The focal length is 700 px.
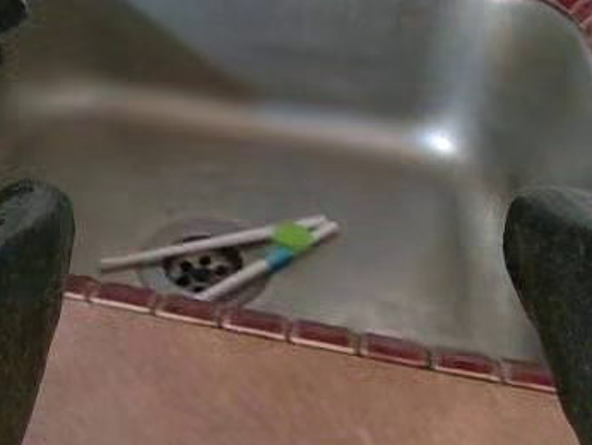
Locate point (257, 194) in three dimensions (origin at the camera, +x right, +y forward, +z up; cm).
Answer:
(-2.8, 48.5, 2.0)

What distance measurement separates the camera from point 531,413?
189 millimetres

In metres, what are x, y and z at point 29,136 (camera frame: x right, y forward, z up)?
(-0.200, 0.496, 0.064)

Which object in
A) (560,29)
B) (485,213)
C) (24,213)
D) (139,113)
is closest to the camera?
(24,213)

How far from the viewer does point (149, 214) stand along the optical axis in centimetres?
46.5

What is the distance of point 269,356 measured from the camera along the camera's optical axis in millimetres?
191

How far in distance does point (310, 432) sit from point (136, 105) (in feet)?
1.303

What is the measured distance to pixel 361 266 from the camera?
0.444m

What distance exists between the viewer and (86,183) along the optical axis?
0.479 m

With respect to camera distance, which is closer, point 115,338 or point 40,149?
point 115,338

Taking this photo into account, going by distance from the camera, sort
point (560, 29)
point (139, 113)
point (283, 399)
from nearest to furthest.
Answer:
point (283, 399), point (560, 29), point (139, 113)

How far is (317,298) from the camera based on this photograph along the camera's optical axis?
423 mm

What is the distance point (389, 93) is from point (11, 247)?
0.446 meters

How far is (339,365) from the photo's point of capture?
0.191 m

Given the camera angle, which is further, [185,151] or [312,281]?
[185,151]

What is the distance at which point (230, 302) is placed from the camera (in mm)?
414

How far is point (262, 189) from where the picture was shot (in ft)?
1.605

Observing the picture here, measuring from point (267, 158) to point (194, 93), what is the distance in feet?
0.256

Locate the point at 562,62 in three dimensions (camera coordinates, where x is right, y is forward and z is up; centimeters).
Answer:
(15.4, 40.4, 9.3)

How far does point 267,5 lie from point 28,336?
1.380 ft

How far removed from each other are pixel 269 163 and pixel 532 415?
34.2 cm

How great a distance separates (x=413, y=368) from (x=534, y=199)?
0.103m

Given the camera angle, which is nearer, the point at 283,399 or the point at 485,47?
the point at 283,399
